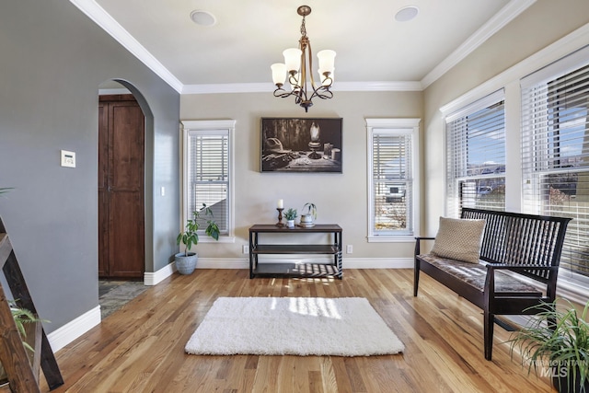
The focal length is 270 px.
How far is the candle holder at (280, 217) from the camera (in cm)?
373.6
